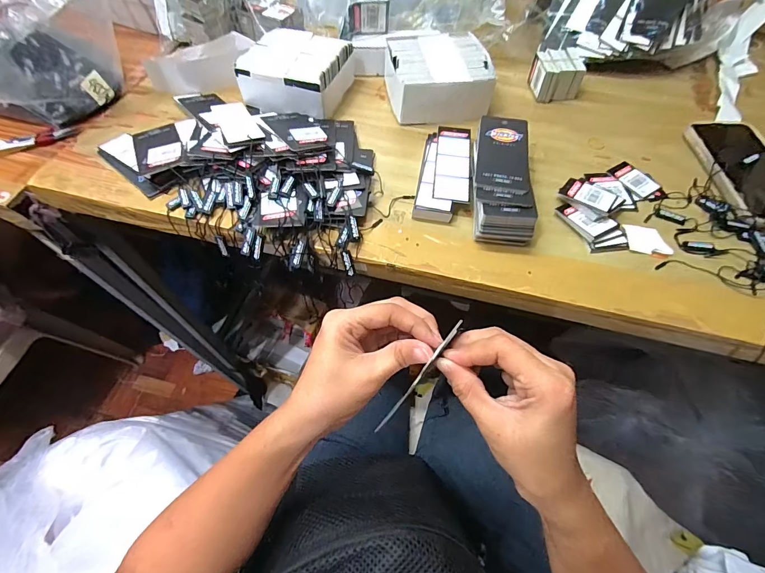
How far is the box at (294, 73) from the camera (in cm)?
45.8
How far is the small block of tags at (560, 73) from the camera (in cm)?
47.0
